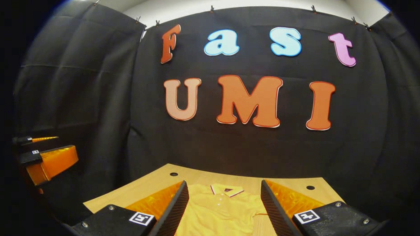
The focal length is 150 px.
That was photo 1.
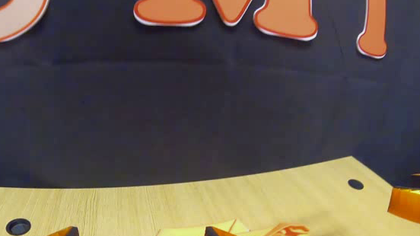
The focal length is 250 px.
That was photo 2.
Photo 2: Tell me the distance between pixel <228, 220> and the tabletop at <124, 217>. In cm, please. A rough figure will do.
23 centimeters
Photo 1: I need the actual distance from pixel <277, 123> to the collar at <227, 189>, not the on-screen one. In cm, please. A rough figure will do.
48 centimeters
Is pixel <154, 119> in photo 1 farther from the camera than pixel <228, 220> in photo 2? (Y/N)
Y
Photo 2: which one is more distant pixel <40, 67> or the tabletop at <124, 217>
the tabletop at <124, 217>
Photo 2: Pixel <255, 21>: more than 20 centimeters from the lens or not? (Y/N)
Y
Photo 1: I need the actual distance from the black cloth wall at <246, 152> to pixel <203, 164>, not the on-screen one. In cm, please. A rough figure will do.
30 centimeters
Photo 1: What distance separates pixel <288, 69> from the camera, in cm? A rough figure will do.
72 centimeters
